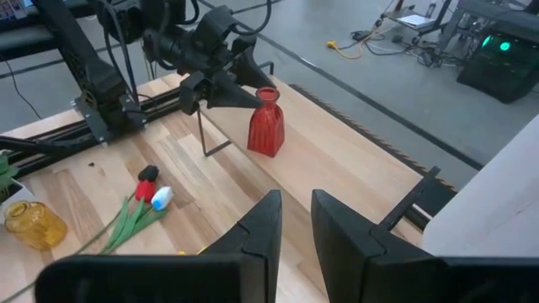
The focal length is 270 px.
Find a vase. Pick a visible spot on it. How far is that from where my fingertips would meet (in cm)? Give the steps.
Where the fingertips would meet: at (297, 199), depth ≈ 10.9 cm
Vase: at (265, 126), depth ≈ 43.6 cm
Forward = object depth - fingertip depth = 43.6 - 10.9 = 32.7 cm
Right of the fingertips ≈ -1.8 cm
Down from the fingertips ≈ -6.0 cm
Straight-line distance = sqrt(forward^2 + right^2 + down^2) = sqrt(32.7^2 + (-1.8)^2 + (-6.0)^2) = 33.3 cm
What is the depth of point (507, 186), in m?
0.236
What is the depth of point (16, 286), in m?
0.454
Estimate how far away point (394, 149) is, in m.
1.872
